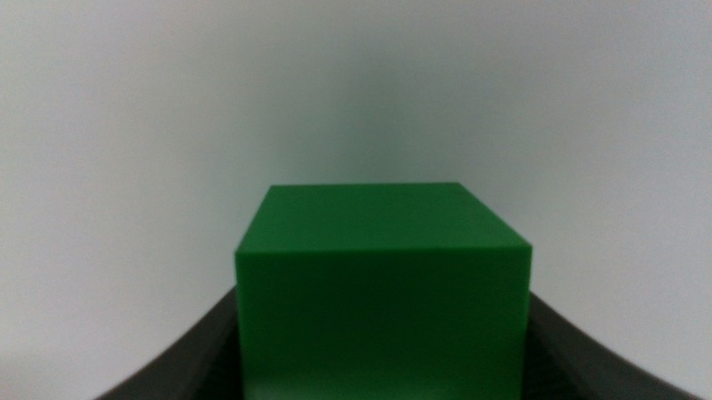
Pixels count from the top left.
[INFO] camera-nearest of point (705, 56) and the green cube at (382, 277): the green cube at (382, 277)
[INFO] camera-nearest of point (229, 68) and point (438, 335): point (438, 335)
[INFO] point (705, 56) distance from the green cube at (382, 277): 14.9 centimetres
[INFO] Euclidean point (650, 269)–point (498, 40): 10.0 centimetres
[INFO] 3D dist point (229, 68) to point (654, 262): 16.6 centimetres
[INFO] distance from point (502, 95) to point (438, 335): 9.8 centimetres
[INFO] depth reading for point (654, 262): 18.4 centimetres
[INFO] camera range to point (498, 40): 16.9 centimetres
